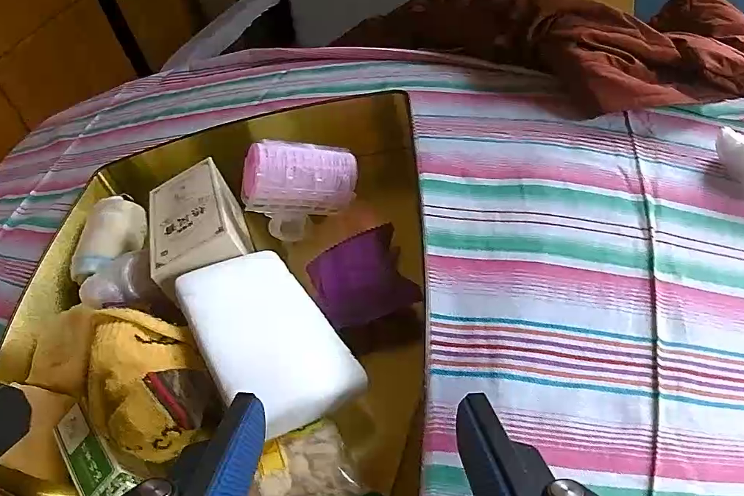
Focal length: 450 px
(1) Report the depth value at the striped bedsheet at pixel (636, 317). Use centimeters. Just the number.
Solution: 20
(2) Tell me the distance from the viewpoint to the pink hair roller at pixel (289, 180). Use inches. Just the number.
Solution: 10
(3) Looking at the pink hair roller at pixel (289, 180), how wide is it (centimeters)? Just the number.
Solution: 7
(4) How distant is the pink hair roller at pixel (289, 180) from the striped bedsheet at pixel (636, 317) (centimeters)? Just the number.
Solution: 20
